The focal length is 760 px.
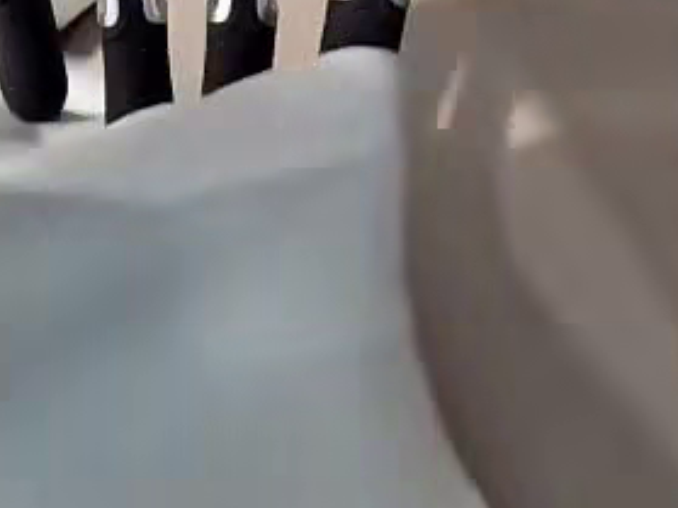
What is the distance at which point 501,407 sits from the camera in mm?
102

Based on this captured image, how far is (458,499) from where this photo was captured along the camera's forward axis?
9.6cm

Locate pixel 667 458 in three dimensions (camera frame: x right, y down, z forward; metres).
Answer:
(0.033, 0.021, 0.094)

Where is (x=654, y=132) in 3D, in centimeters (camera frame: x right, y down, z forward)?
(4.2, -1.7, 11.5)

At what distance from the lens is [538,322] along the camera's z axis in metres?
0.106

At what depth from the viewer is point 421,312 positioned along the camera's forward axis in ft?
0.349

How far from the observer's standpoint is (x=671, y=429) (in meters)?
0.093

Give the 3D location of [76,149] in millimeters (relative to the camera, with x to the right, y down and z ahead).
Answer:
(-37, -14, 103)

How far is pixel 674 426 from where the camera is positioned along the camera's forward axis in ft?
0.305

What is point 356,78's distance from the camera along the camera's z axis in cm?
11.1

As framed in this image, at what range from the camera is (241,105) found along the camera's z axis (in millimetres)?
109

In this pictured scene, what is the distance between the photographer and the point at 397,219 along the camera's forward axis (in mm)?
107
